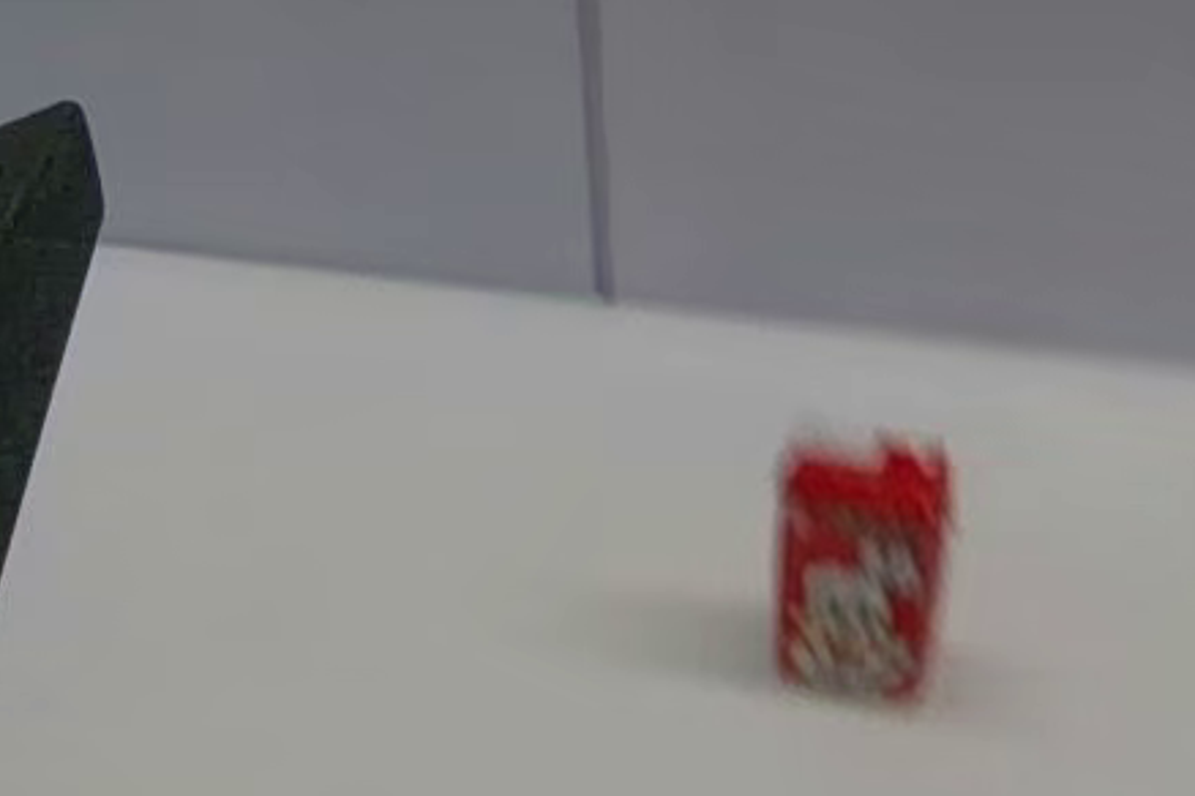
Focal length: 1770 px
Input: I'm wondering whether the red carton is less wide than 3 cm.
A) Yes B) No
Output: B
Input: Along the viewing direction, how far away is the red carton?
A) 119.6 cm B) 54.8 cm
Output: B
